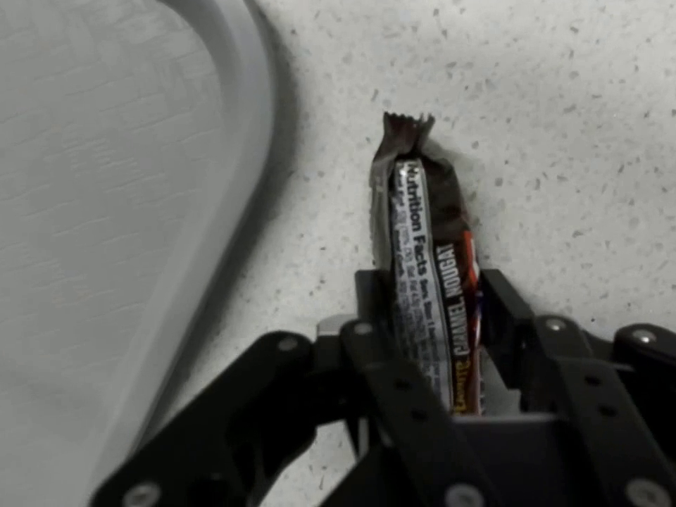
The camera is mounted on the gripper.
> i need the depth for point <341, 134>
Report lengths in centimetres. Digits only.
16.9
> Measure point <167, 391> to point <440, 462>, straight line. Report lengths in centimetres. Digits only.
14.1
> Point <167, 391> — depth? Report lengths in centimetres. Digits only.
19.1
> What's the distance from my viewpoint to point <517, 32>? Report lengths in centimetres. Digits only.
15.8
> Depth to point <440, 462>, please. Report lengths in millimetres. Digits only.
75
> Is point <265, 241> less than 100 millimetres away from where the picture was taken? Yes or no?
no
